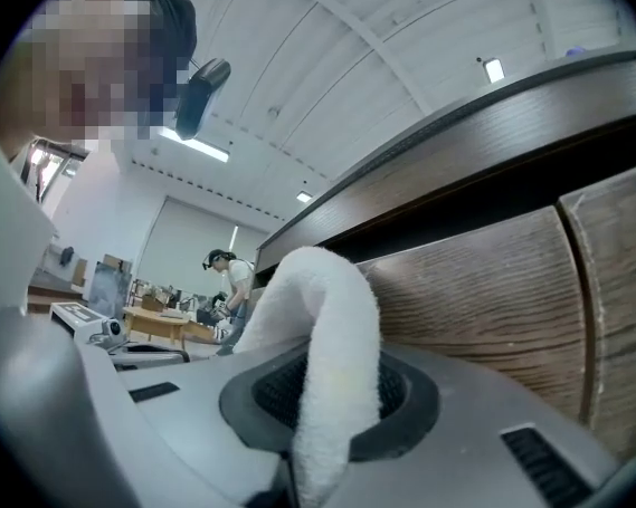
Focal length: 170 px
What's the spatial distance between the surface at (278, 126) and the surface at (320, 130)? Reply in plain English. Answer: The estimated distance from the surface at (320, 130) to the surface at (278, 126) is 60 cm.
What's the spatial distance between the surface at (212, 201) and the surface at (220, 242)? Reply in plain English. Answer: The estimated distance from the surface at (220, 242) to the surface at (212, 201) is 101 cm.
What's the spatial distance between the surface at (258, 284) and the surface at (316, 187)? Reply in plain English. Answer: The estimated distance from the surface at (316, 187) to the surface at (258, 284) is 302 cm.
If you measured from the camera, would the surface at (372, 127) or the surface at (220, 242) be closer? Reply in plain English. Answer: In the depth comparison of the surface at (372, 127) and the surface at (220, 242), the closer one is the surface at (372, 127).
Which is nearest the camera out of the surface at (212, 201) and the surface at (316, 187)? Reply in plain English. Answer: Out of the surface at (212, 201) and the surface at (316, 187), closest to the camera is the surface at (316, 187).
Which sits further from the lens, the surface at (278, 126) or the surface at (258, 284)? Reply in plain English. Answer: Seen from the camera, of the surface at (258, 284) and the surface at (278, 126) the further one is the surface at (278, 126).
